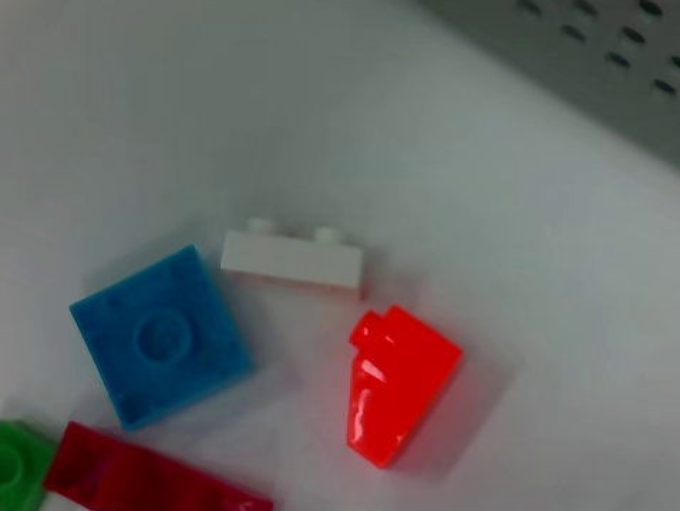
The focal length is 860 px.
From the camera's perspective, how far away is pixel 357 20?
0.723ft

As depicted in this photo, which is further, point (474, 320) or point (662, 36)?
point (474, 320)

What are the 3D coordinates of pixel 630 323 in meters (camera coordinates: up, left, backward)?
(-0.016, -0.067, -0.200)

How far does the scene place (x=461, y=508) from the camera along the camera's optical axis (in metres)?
0.192

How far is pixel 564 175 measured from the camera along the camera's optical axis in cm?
20.9

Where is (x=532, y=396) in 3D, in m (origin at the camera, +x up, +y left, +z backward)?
(-0.032, -0.044, -0.197)

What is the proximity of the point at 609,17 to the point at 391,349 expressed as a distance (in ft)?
0.263

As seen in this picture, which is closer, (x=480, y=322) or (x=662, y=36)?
(x=662, y=36)

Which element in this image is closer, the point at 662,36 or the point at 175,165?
the point at 662,36

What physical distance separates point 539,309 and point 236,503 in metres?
0.082

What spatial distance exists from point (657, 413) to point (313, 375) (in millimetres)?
78

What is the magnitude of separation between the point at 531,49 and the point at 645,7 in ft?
0.125

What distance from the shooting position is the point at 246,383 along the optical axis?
0.201 metres

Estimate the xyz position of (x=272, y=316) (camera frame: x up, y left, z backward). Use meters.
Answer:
(-0.015, 0.016, -0.204)

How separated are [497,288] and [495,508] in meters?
0.050

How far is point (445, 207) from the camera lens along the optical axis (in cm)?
20.9

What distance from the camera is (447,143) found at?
8.36 inches

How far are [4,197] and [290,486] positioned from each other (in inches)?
3.93

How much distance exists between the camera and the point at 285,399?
0.200 metres

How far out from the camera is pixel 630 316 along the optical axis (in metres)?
0.200

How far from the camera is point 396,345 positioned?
7.49 inches
